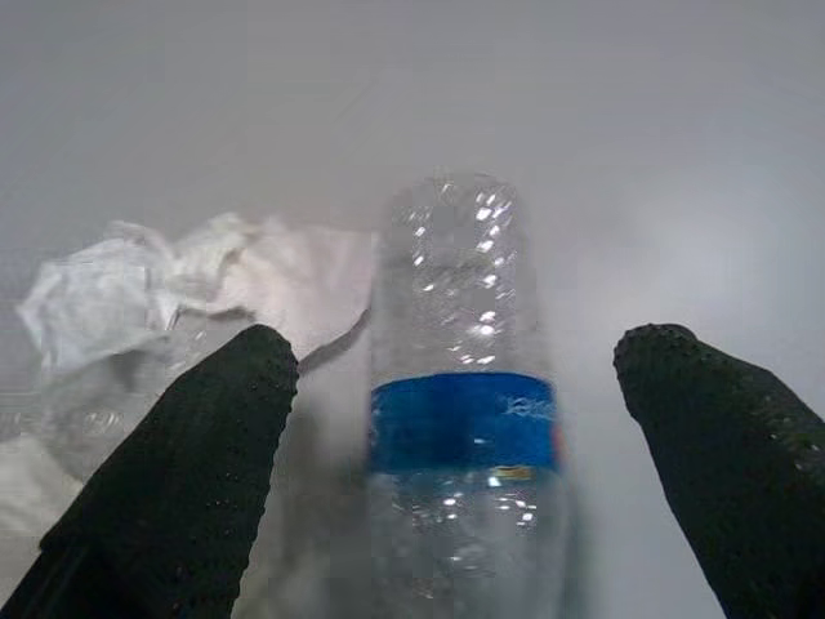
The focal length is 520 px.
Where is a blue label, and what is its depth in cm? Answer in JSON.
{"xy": [480, 419], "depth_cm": 14.1}
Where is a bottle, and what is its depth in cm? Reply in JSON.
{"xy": [468, 495], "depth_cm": 13.4}
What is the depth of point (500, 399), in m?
0.144
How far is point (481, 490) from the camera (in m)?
0.135
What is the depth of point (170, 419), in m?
0.068
